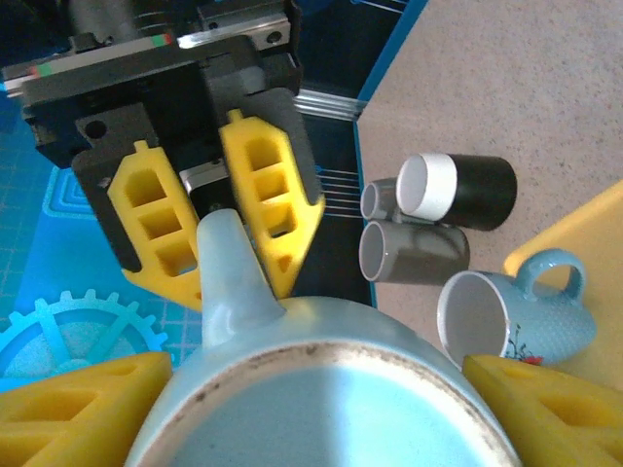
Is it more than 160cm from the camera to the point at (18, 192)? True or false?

False.

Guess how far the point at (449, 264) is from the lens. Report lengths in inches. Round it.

The camera is 18in from the point at (449, 264).

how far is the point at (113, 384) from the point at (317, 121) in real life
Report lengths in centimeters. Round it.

About 88cm apart.

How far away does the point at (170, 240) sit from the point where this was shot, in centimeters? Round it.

Somewhere near 11cm.

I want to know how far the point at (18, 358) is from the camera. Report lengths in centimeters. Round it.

Roughly 56cm from the viewpoint.

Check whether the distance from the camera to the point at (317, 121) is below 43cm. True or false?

False.

